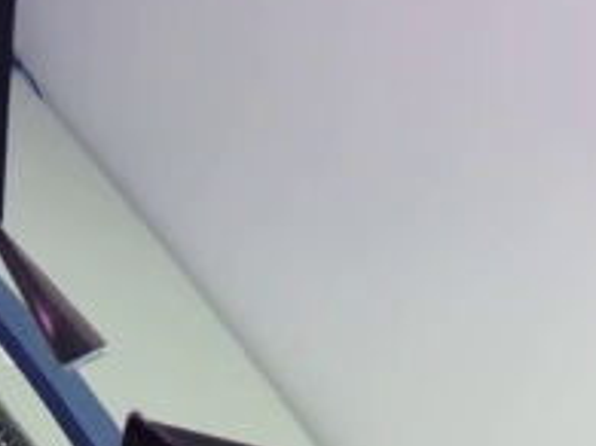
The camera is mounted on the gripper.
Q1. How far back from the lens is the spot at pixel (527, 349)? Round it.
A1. Around 75 cm.

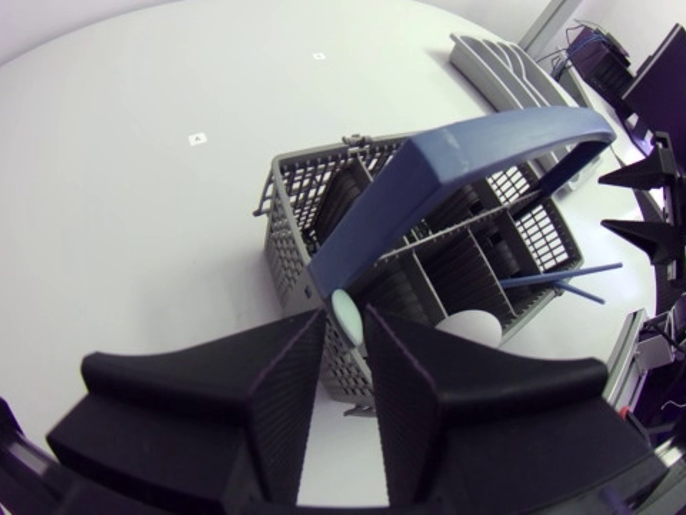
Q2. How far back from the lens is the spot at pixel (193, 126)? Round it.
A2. Around 30 cm.

